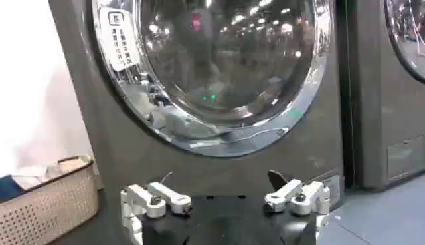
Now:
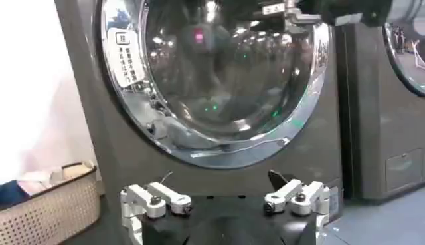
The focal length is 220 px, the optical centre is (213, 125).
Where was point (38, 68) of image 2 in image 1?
[29, 59]
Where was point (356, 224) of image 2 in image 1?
[358, 212]
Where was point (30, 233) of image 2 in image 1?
[27, 227]
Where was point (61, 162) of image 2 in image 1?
[57, 156]
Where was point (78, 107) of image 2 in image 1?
[73, 100]
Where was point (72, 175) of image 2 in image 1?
[68, 169]
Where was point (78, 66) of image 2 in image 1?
[70, 51]
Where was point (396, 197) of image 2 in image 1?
[397, 185]
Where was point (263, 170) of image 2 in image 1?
[265, 159]
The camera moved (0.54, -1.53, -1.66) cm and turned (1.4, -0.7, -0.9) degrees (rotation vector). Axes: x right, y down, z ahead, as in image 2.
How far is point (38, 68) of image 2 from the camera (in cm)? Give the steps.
Same point in image 1: (29, 59)
Lens distortion: small
With the camera's turn undone = (29, 59) rotated by (-1.4, 0.7, 0.9) degrees = (36, 63)
Disparity in y = 63 − 68 = -5 px, too small to triangulate
Depth ≈ 95.1 cm
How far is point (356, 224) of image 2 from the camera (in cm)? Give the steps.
Same point in image 1: (358, 212)
Lens distortion: small
With the camera's turn undone = (358, 212) rotated by (-1.4, 0.7, 0.9) degrees = (362, 221)
Disparity in x = 362 − 356 = 6 px, too small to triangulate
Depth ≈ 65.9 cm
